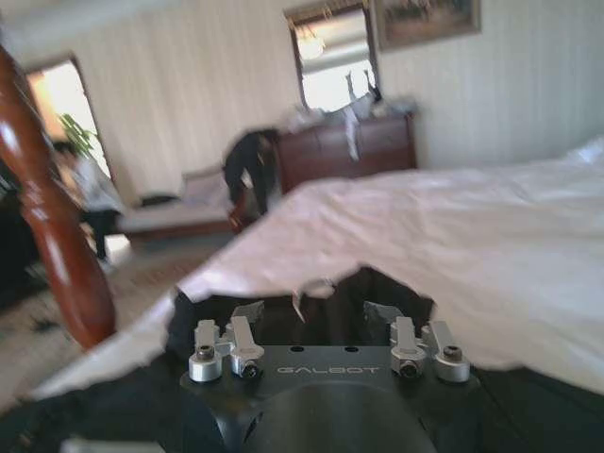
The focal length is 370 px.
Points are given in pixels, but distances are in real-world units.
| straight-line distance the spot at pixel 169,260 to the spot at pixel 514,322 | 3.11 meters |
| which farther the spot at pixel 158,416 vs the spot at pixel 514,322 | the spot at pixel 514,322 |
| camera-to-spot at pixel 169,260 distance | 3.22 meters |
